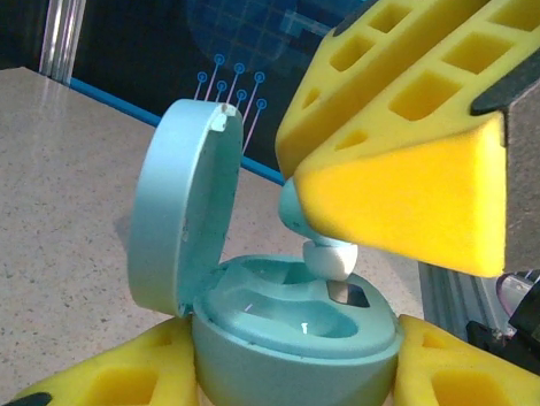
The distance from the camera to the pale teal charging case at 295,352 is 6.7 centimetres.
The depth of the spot at 215,60 exceeds that of the spot at 179,300 by 64.9 centimetres.
The camera sees the spot at 267,393 at a depth of 6.9 centimetres.
The offset in depth of the spot at 4,185 relative to the spot at 317,70 is 35.6 centimetres.
